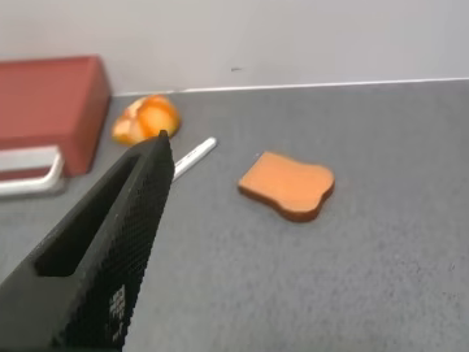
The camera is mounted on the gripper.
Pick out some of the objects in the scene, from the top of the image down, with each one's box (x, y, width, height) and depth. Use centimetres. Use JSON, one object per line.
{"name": "orange toy", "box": [112, 95, 69, 50], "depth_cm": 64.1}
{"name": "white marker", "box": [173, 138, 44, 43], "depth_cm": 63.6}
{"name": "toy bread slice", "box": [238, 152, 96, 70], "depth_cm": 55.8}

